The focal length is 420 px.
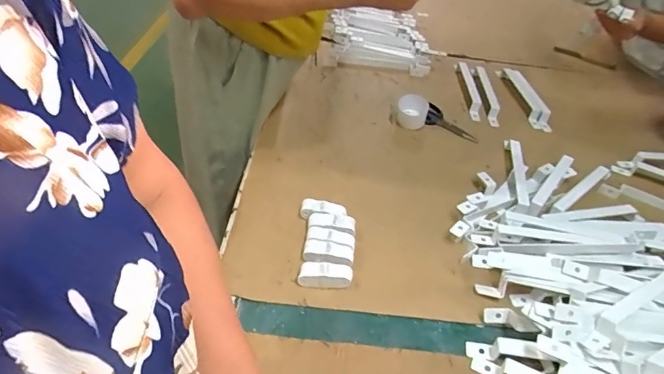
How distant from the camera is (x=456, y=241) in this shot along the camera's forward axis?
71.2 centimetres

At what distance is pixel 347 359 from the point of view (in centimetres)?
54.4

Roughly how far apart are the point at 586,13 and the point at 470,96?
59.6 centimetres

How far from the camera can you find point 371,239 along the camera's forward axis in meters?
0.714

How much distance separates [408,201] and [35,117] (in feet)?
2.204

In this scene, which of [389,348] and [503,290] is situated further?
[503,290]

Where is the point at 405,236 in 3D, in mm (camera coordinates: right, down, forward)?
(127, 86, 723)

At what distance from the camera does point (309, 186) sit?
0.783 metres

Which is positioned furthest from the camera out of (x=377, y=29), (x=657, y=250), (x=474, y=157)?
(x=377, y=29)

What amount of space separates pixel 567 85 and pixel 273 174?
81.2cm

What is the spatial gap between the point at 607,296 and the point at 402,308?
28.4 centimetres

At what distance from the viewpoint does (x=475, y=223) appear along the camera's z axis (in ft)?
2.407

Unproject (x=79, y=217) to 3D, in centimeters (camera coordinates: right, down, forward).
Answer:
(-11.4, 1.4, 19.0)

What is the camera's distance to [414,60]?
1.127 m

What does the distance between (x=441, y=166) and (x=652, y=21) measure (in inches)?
24.32

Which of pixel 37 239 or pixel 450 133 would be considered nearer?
pixel 37 239

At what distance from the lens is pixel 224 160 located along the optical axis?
0.845 metres

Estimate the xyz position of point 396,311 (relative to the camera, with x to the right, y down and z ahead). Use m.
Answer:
(0.093, 0.181, 0.610)

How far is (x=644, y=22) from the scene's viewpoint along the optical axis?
95.9cm

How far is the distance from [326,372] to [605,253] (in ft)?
1.539

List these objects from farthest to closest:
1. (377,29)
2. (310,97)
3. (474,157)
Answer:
1. (377,29)
2. (310,97)
3. (474,157)

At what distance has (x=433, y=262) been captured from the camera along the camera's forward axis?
0.685 m

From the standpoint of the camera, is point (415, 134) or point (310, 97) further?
point (310, 97)
